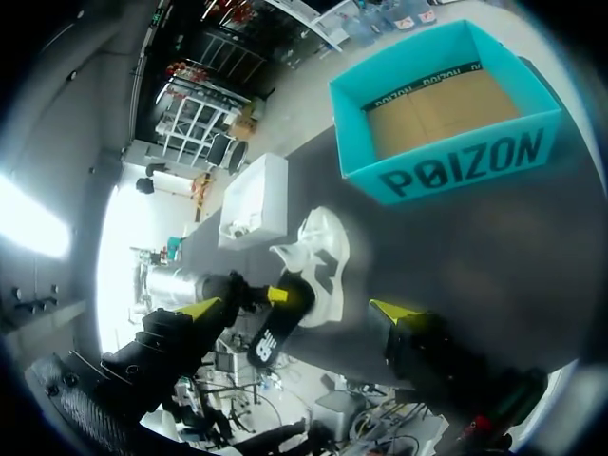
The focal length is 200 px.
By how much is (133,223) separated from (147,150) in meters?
1.931

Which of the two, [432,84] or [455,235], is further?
[432,84]

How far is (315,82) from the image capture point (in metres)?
2.073

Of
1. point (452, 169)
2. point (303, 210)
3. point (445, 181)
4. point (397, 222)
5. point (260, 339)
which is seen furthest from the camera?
point (303, 210)

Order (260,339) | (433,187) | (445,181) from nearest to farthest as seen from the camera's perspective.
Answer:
(445,181)
(433,187)
(260,339)

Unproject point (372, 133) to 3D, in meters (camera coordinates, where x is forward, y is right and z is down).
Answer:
(0.441, 0.189, -0.245)

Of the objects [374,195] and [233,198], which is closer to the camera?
[374,195]

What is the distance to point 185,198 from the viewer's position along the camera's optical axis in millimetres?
4463

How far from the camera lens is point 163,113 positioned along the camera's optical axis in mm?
3058

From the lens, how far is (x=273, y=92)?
3.000 m

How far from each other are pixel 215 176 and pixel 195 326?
4.862m

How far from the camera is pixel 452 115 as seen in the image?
0.280 meters

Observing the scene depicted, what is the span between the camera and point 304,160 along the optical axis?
0.649 meters

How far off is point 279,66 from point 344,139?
4.273 meters

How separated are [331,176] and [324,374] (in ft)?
4.737

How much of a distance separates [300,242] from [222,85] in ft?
11.950

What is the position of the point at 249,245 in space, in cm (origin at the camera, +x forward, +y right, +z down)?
(79.9, -19.7, 6.1)

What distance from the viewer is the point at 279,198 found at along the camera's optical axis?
65.8 centimetres

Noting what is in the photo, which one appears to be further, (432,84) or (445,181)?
(432,84)

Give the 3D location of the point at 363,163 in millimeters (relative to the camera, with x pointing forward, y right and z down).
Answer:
(368, 129, -132)

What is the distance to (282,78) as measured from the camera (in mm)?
2848

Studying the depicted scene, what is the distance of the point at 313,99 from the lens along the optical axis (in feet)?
6.691

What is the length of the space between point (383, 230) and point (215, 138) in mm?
2006
